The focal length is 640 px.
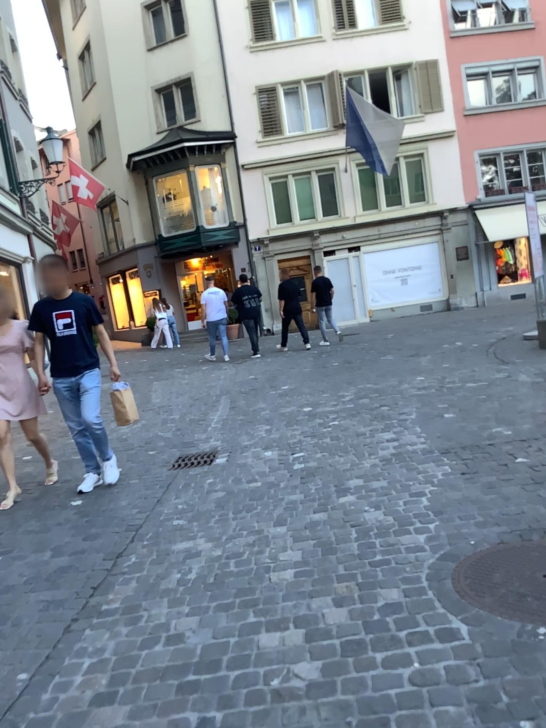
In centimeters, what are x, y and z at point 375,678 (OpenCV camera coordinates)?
(32, 99, 203)

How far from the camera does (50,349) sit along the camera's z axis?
465 centimetres

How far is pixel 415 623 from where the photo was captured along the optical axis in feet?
7.54

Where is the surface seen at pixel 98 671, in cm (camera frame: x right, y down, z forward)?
(-63, 112, 234)

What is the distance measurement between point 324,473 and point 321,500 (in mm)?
537

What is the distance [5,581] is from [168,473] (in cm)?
182

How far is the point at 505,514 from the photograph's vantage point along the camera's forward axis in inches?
124

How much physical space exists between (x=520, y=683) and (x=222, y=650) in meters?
1.02

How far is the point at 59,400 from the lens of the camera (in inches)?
189

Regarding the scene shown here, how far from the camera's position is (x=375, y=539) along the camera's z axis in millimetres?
3084

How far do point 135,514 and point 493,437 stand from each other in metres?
2.48

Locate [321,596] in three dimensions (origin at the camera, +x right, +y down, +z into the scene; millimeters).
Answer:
(198, 946, 2622)

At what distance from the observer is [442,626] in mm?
2252

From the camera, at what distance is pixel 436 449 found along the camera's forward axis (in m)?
4.40

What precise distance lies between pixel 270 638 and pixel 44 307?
10.4 feet

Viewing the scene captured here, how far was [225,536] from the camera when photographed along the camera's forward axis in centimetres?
349

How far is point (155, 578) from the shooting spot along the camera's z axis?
121 inches

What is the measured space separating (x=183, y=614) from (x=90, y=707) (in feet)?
1.97
